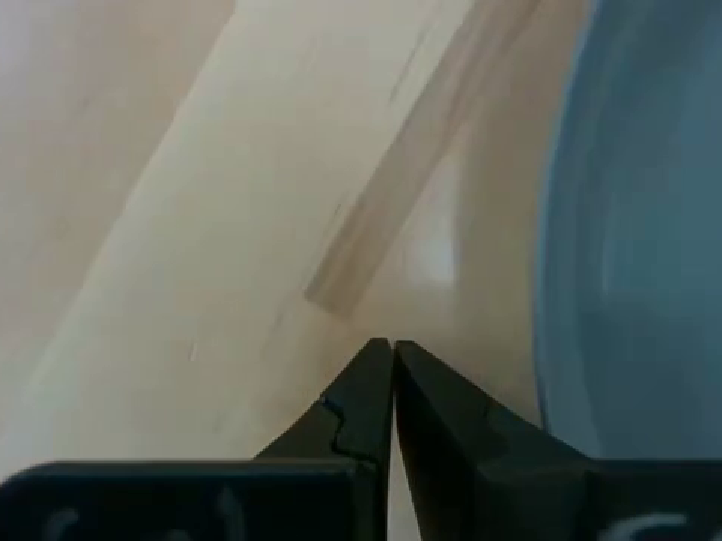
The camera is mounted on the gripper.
<question>Is the camera more than 200 mm away from the plate at (691, 226)? (Y/N)</question>
<answer>N</answer>
<question>Is the camera more than 50 mm away from the spot at (352, 307)? (Y/N)</question>
<answer>Y</answer>
<question>Is the camera more than 60 mm away from the spot at (479, 197)? (Y/N)</question>
<answer>Y</answer>
<question>Is the camera more than 43 mm away from the spot at (470, 516)? (Y/N)</question>
<answer>Y</answer>
<question>Is the camera more than 200 mm away from the spot at (279, 187)? (Y/N)</question>
<answer>N</answer>
<question>Is the camera more than 78 mm away from the spot at (394, 247)? (Y/N)</question>
<answer>Y</answer>
